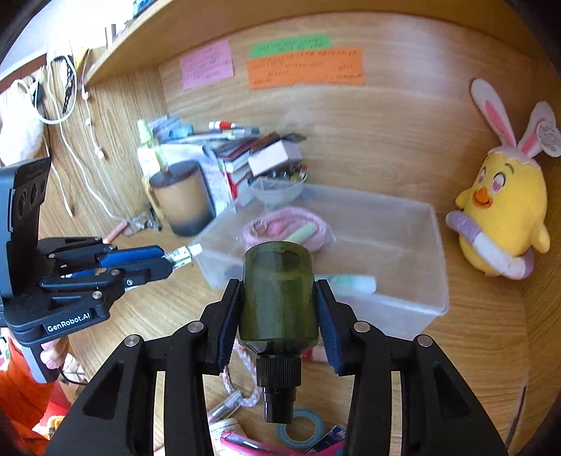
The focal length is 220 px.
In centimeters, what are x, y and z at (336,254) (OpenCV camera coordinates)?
(8.2, 2.9, 28.7)

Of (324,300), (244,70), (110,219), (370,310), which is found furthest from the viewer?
(110,219)

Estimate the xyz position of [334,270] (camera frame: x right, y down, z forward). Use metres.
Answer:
(0.073, 0.048, 0.266)

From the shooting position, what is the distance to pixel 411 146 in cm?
28.3

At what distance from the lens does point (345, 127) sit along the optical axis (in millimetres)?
319

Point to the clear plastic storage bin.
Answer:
[414, 309]

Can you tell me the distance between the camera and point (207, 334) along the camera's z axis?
75mm

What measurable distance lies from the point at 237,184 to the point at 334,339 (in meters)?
0.339

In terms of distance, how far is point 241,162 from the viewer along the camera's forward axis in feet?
1.165

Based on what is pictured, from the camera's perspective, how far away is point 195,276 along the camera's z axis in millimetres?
290

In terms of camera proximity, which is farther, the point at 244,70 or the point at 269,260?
the point at 244,70

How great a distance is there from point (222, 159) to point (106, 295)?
28.1 centimetres

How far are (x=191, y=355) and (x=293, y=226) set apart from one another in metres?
0.228

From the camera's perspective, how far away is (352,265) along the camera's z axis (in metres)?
0.269

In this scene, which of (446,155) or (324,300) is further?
(446,155)

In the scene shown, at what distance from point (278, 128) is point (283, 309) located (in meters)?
0.363

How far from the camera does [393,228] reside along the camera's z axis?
0.271 meters

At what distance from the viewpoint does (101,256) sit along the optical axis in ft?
0.463
